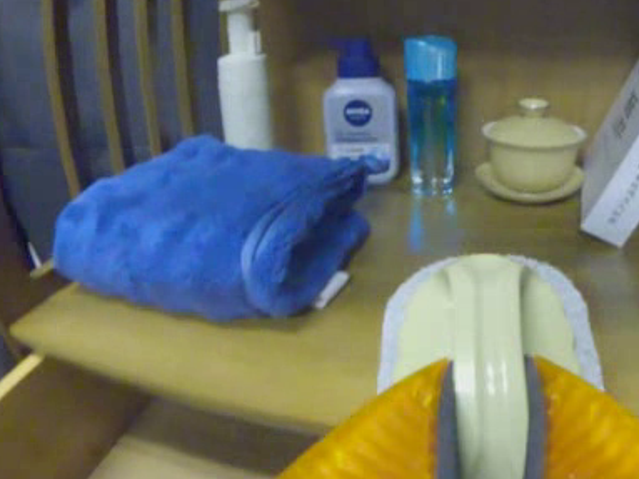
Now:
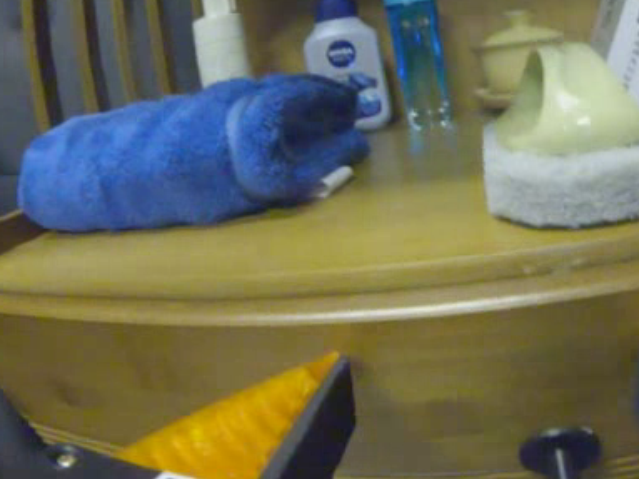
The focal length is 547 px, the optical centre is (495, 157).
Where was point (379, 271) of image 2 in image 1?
hidden
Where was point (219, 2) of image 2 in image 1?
[245, 42]
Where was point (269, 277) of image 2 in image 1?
[273, 414]
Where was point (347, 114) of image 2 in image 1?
[354, 192]
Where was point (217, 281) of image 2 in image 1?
[233, 406]
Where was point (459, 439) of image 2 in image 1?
out of view
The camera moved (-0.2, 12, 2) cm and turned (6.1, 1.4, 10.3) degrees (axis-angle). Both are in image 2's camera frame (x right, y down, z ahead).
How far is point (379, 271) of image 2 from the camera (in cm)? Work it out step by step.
Same point in image 1: hidden, so can't triangulate
Depth by eye ≈ 15.9 cm
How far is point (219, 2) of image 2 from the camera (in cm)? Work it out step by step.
Same point in image 1: (245, 42)
Lens distortion: too large to triangulate
Depth by eye ≈ 39.1 cm
